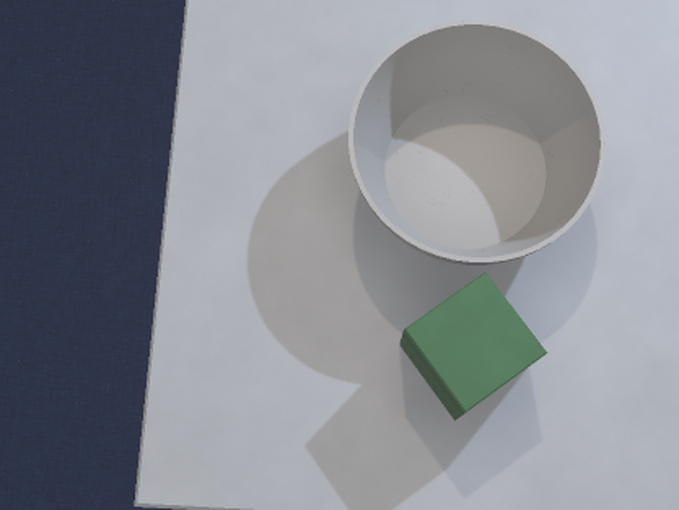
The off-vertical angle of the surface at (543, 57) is 10°.
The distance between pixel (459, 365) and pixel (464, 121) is 16 centimeters.
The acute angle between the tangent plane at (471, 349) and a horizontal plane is 0°.
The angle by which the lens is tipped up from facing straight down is 14°.
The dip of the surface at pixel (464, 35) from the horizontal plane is 81°.
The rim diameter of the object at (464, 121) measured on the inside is 13 centimeters.
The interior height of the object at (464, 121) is 5 centimeters.
